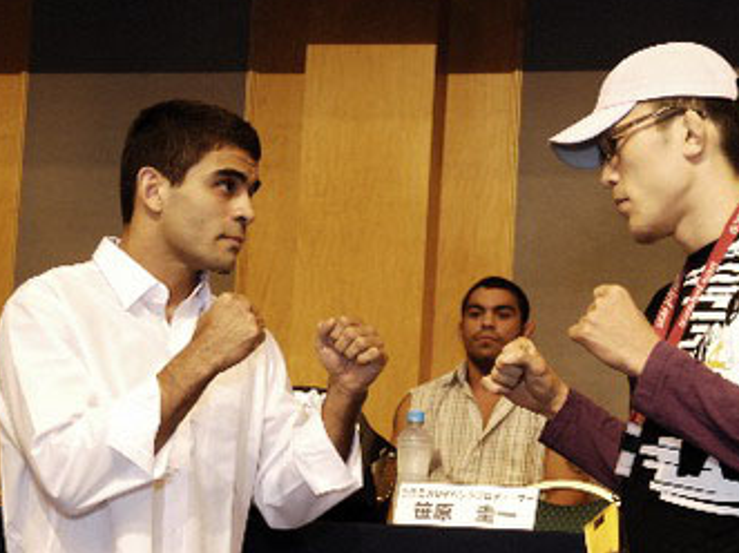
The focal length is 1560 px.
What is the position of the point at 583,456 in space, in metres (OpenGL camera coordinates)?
(0.30, -0.25, -2.16)

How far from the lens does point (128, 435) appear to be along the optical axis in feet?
6.58

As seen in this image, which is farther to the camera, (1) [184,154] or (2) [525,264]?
(2) [525,264]

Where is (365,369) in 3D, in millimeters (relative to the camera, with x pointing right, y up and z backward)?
(-7, -139, -2337)

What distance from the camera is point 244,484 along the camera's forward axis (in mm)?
2340

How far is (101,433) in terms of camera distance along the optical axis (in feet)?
6.60

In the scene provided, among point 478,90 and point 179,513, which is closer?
point 179,513

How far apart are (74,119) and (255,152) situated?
409cm

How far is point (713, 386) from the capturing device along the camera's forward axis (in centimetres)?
178

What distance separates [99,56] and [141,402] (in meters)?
4.58

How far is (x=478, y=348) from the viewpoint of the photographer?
531 centimetres

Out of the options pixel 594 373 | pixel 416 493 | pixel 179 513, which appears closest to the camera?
pixel 179 513

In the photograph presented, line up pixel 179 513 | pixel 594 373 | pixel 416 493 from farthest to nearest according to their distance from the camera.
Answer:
pixel 594 373 > pixel 416 493 > pixel 179 513

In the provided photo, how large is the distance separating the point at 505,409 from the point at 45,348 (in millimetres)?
3329

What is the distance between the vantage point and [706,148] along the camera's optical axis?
2.01 meters

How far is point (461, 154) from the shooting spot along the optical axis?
19.6ft

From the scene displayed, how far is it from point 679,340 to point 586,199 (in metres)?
3.98

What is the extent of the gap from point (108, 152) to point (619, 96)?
4.53 metres

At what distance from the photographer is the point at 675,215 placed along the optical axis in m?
2.01

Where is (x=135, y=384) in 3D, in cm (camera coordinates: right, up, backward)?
(-33, -15, -221)

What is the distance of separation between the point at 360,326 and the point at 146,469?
1.54 feet

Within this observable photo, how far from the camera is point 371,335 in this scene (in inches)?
92.6

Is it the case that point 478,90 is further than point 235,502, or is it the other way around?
point 478,90
